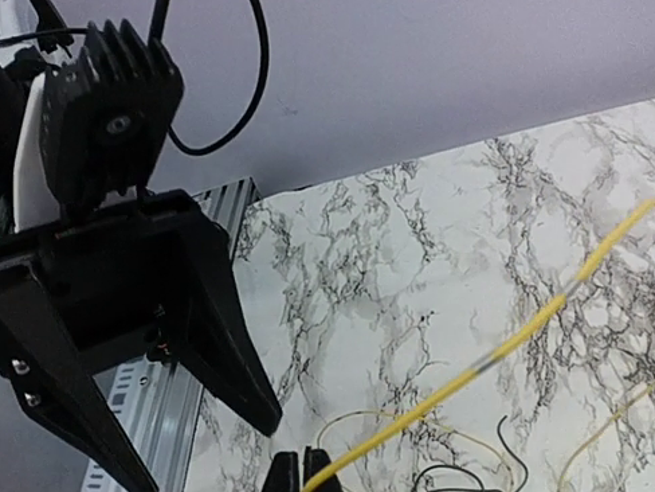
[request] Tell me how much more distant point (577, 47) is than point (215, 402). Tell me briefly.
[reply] Something like 11.7 cm.
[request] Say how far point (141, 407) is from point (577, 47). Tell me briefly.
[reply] Straight line: 69.6 cm.
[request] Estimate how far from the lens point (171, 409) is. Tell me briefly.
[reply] It's roughly 42.2 cm from the lens.
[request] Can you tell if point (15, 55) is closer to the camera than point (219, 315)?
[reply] No
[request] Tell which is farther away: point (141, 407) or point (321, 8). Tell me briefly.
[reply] That's point (321, 8).
